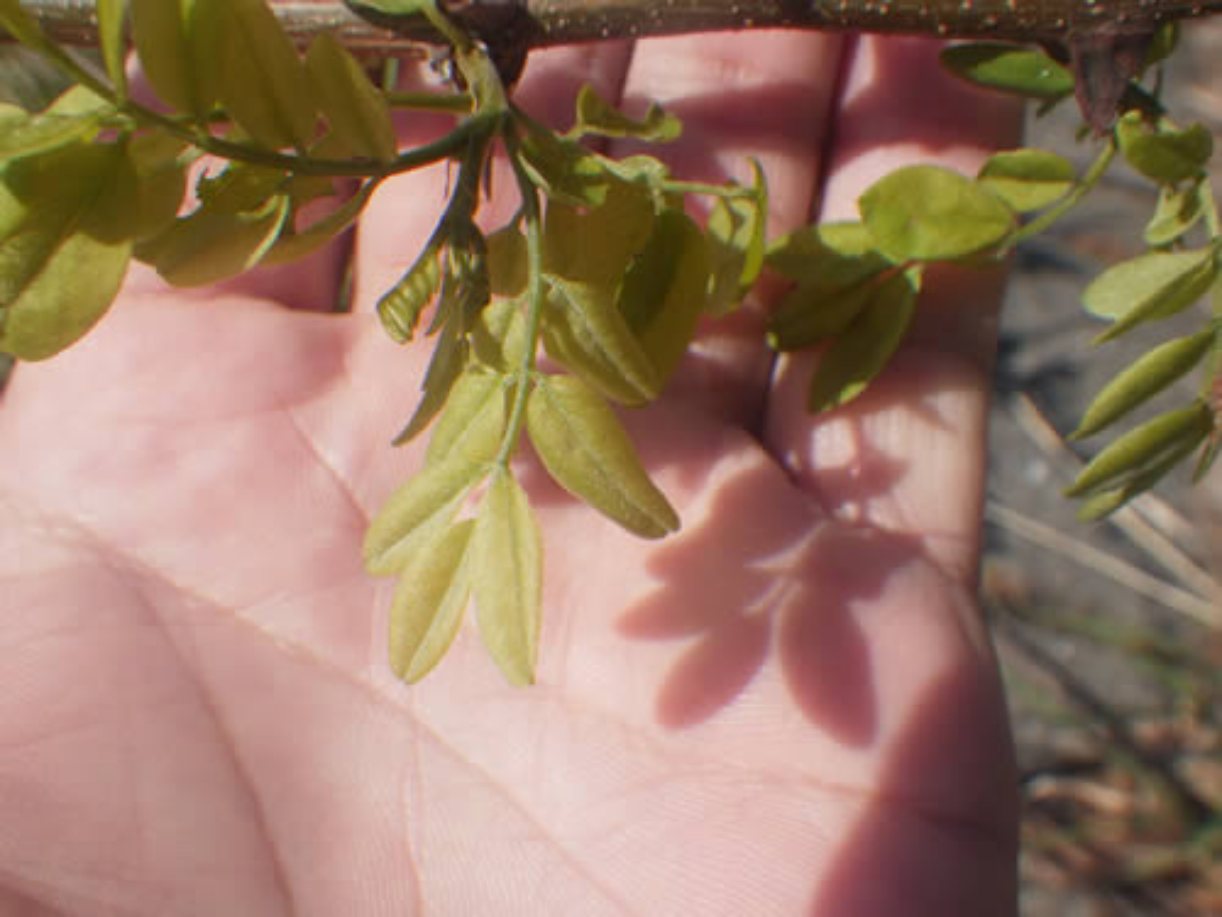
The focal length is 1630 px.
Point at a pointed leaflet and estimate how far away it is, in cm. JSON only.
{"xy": [509, 578], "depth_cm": 13.7}
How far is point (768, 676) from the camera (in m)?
0.168
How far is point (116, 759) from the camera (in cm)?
15.8
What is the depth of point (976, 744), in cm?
16.6
